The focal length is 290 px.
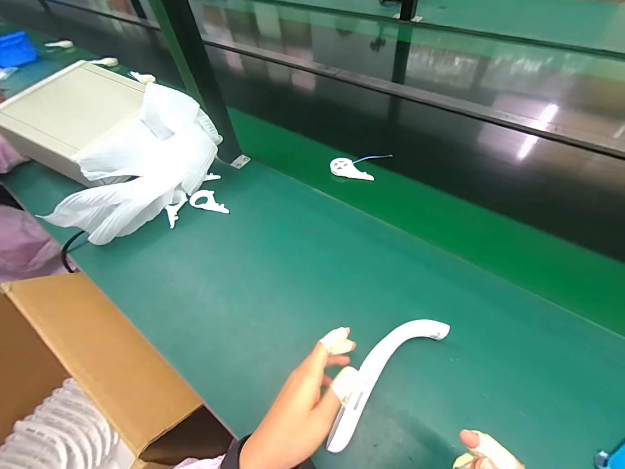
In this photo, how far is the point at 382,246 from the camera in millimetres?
489

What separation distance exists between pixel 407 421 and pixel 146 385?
346mm

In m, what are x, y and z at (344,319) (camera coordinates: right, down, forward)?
(0.049, 0.128, 0.435)

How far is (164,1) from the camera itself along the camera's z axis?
16.04 inches

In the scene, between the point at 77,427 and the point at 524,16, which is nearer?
the point at 77,427

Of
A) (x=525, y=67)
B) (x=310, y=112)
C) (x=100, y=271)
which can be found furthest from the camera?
(x=310, y=112)

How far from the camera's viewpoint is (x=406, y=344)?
39.9 centimetres

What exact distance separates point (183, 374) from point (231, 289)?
135 millimetres

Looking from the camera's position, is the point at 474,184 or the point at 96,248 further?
the point at 474,184

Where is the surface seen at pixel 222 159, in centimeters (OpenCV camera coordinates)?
(-19.9, -16.6, 63.4)

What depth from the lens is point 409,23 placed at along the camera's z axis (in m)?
1.01

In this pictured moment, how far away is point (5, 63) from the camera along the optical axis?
0.96 metres

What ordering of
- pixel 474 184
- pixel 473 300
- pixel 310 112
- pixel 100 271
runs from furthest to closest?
pixel 310 112, pixel 474 184, pixel 100 271, pixel 473 300

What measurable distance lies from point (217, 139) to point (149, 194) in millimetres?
171

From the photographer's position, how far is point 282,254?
1.645 ft

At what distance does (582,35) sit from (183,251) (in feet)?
4.79

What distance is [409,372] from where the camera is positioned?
0.38 m

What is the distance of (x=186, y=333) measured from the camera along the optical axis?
44.0 centimetres

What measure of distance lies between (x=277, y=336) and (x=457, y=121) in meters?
1.80

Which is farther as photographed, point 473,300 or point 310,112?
point 310,112

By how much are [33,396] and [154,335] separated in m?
0.43

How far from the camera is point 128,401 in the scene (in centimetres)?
36.4

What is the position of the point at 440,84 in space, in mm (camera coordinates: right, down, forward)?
(688, -807, 1547)
